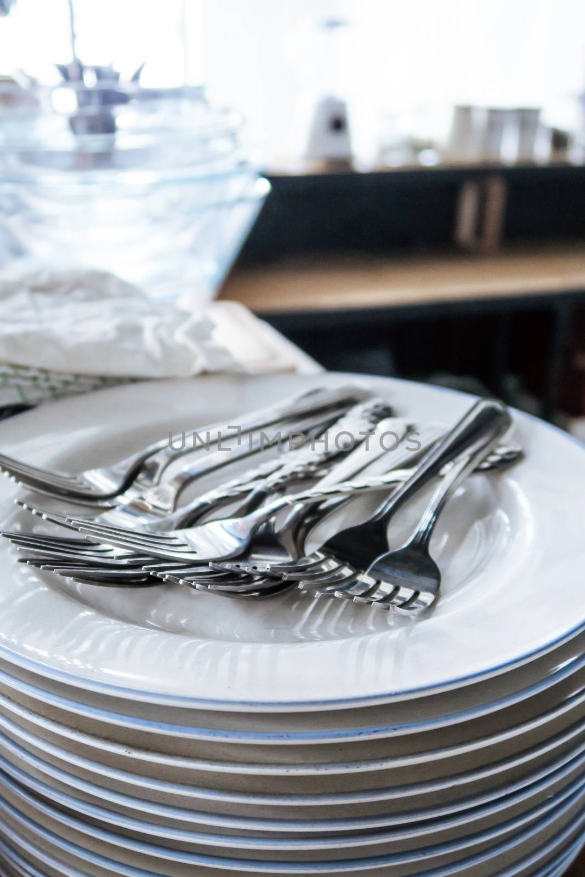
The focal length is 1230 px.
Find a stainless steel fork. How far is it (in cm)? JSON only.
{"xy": [221, 530], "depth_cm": 54.7}
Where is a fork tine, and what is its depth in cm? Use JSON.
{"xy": [118, 530], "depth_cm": 53.1}
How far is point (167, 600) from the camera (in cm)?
52.8
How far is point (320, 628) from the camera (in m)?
0.51
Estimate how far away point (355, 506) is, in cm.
61.3
